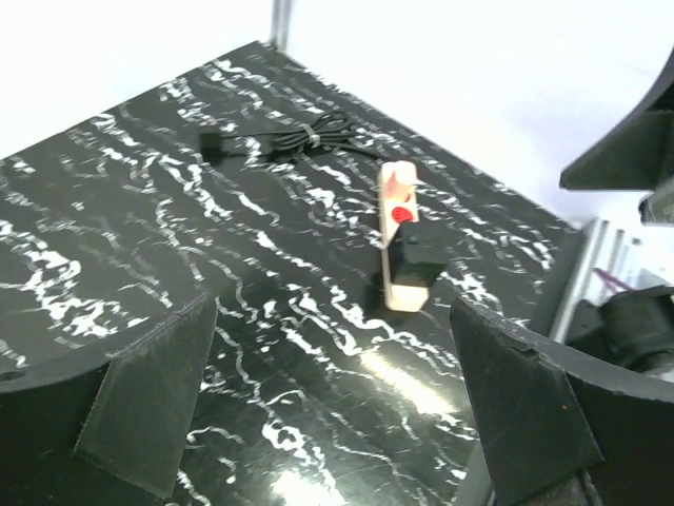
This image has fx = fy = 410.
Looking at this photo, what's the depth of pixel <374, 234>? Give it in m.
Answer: 0.61m
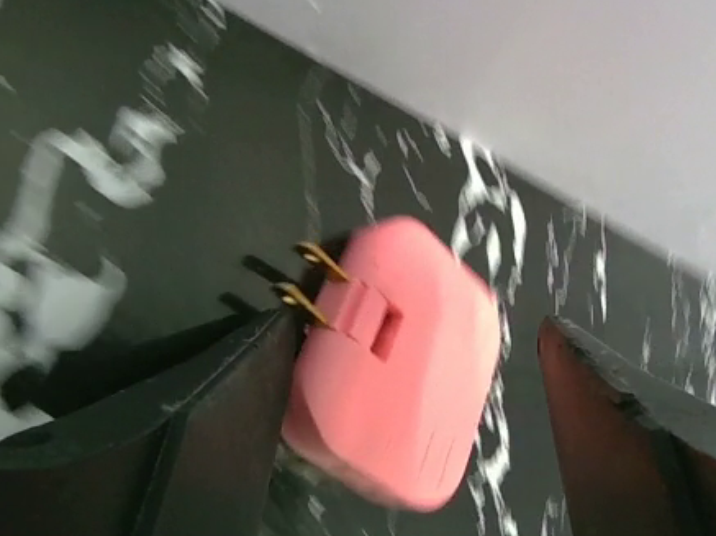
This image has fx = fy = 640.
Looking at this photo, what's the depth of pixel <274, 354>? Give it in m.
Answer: 0.14m
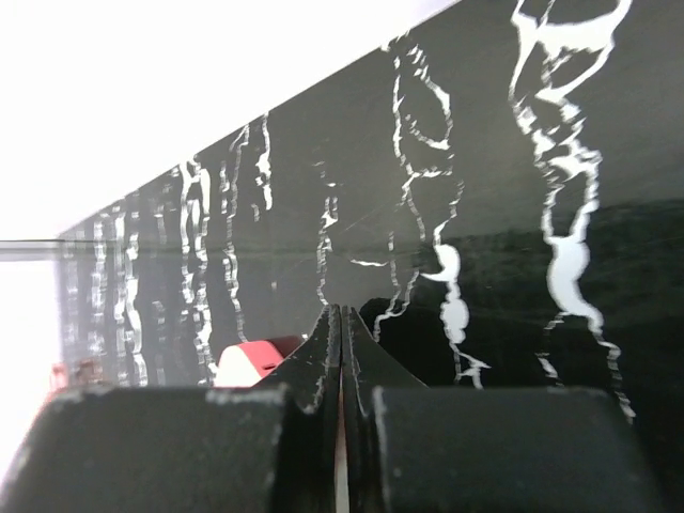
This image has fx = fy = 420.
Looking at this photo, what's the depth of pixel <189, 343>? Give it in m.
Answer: 0.26m
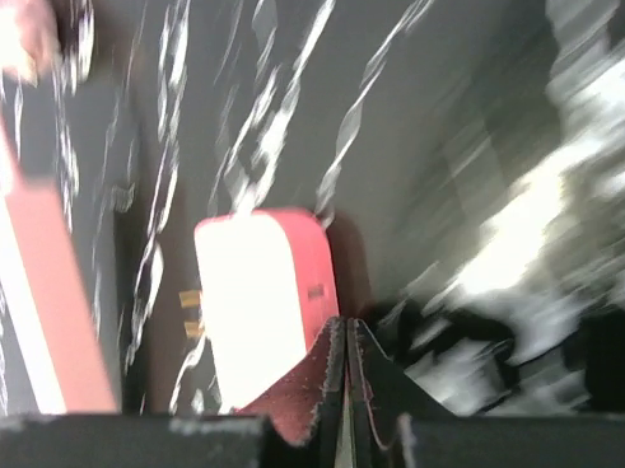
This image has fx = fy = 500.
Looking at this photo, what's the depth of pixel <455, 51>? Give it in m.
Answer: 0.12m
